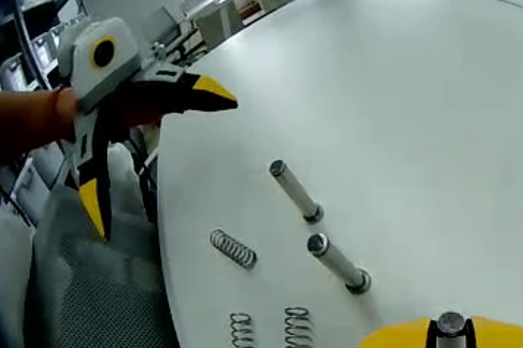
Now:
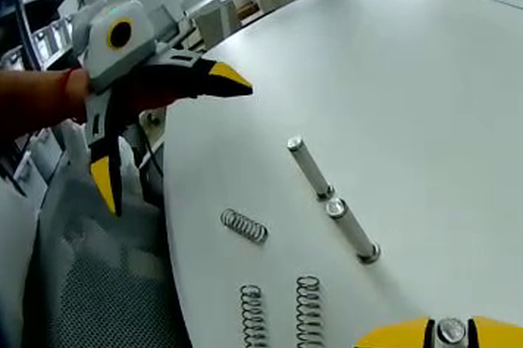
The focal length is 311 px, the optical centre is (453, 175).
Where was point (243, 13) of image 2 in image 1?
[244, 13]
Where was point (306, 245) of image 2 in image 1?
[295, 272]
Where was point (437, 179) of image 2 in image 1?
[431, 201]
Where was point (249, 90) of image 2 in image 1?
[234, 103]
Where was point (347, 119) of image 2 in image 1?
[338, 132]
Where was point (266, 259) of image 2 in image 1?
[255, 285]
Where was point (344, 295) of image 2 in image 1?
[334, 327]
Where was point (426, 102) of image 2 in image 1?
[422, 112]
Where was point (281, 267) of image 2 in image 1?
[270, 295]
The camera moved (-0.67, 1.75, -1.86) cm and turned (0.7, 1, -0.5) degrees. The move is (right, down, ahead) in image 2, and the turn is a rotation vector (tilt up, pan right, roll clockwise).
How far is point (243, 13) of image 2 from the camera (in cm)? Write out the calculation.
Same point in image 1: (244, 13)
Lens distortion: too large to triangulate
Estimated depth ≈ 302.1 cm
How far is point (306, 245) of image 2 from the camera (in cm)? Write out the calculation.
Same point in image 1: (295, 272)
Lens distortion: too large to triangulate
Estimated depth ≈ 20.7 cm
